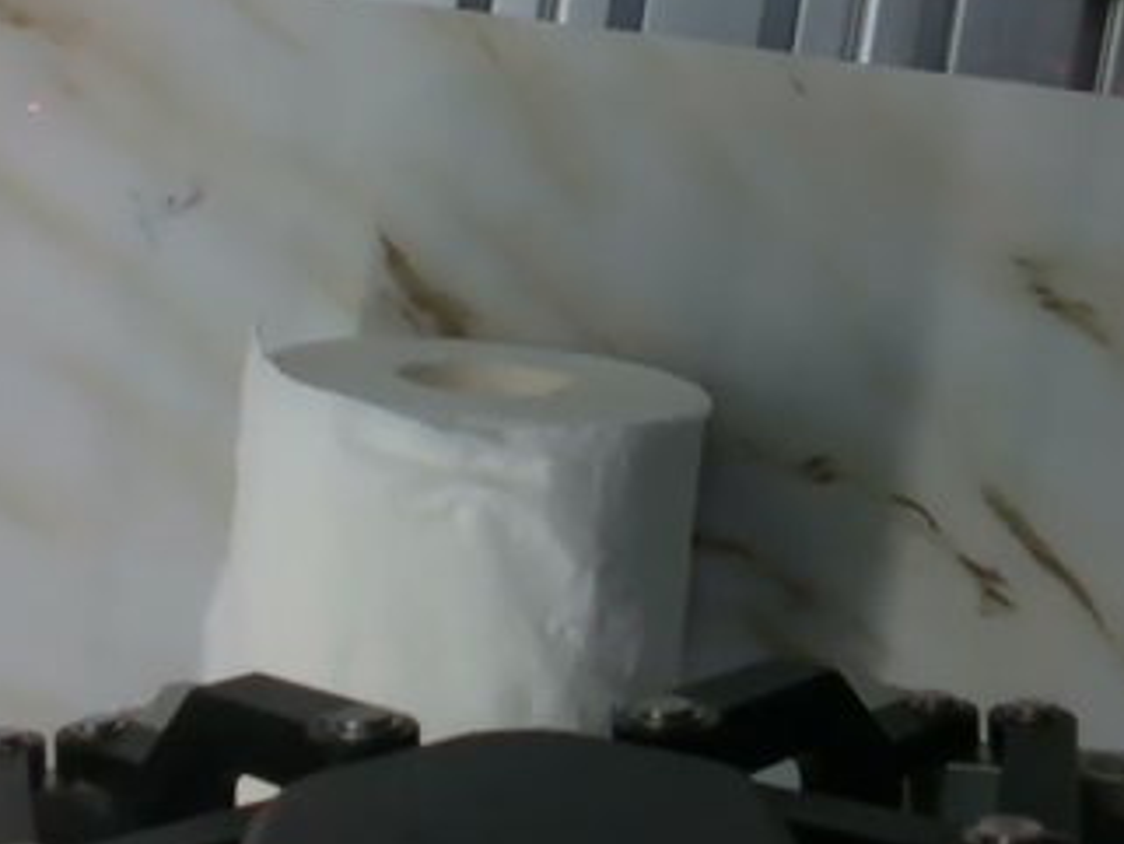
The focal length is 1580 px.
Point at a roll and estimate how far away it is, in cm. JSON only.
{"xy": [463, 530], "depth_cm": 32.4}
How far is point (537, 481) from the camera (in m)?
0.324
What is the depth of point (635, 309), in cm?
41.7
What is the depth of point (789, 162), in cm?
41.2
